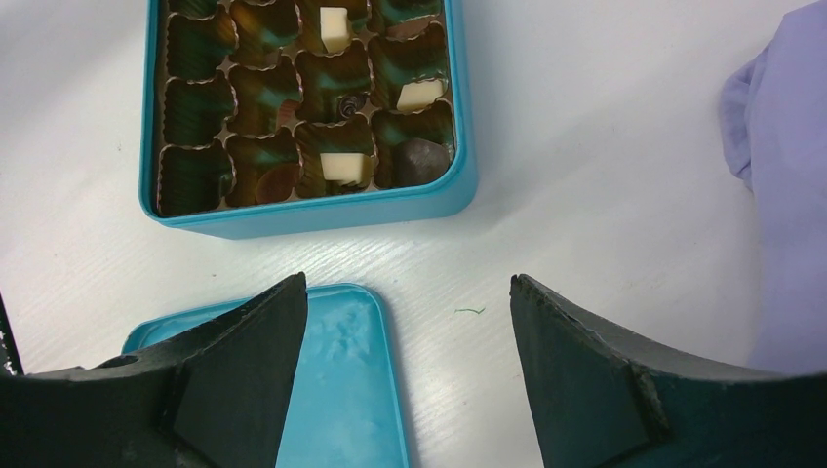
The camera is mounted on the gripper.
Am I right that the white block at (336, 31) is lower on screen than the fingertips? No.
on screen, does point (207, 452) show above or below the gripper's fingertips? In the image, point (207, 452) is below the gripper's fingertips.
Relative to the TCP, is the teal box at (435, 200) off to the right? yes
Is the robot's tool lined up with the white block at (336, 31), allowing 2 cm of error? no
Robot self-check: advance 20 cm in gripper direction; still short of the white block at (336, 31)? no
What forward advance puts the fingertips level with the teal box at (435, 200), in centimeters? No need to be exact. 6 cm in the pointing direction.
